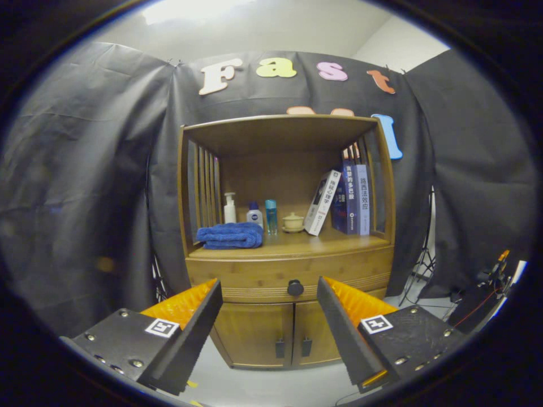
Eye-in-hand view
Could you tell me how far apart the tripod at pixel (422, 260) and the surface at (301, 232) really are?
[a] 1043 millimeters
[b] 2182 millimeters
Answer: a
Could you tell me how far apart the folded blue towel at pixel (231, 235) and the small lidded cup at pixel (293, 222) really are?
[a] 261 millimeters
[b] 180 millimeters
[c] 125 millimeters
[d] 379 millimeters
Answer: a
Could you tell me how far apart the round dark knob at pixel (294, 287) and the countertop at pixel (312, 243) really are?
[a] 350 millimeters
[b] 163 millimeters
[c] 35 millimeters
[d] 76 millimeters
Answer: b
